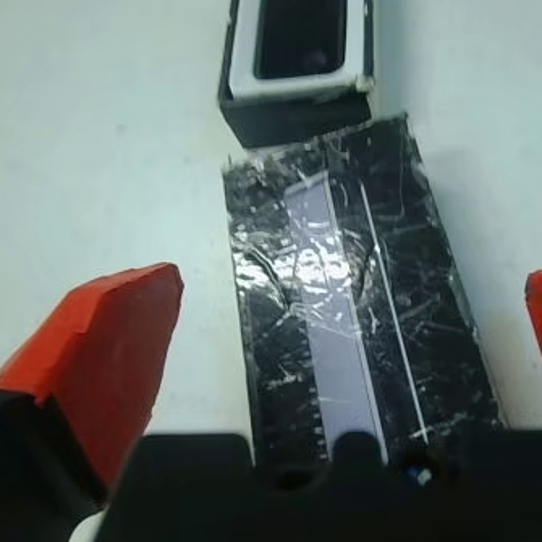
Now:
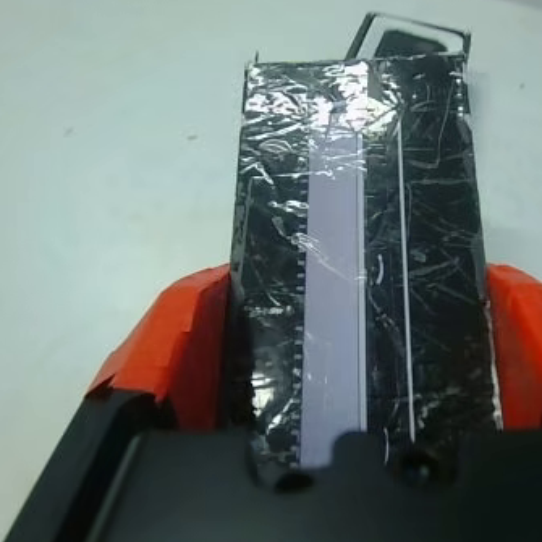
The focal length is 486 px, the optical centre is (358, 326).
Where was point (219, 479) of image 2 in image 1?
on the gripper
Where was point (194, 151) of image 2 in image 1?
[124, 142]
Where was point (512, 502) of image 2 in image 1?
on the gripper
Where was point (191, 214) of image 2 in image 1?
[140, 212]
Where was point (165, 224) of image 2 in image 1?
[120, 231]
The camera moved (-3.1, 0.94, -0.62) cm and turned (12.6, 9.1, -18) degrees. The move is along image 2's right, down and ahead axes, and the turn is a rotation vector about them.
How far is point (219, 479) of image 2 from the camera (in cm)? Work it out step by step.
In image 1: it moves with the camera, so can't triangulate
Depth by eye ≈ 5.5 cm
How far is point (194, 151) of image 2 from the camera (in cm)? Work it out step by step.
In image 1: (124, 142)
Lens distortion: small
With the camera's turn undone = (124, 142) rotated by (-12.6, -9.1, 18) degrees = (99, 171)
Parallax in x = 99 − 194 = -95 px
Pixels from centre = 99 − 358 = -259 px
Depth = (focal length × move right − pixels from centre × move ahead) / parallax = (486 × (-3.1) − (-259) × (-0.62)) / (-95) = (-1506.6 − 160.58) / (-95) = -1667.18 / (-95) = 17.5 cm
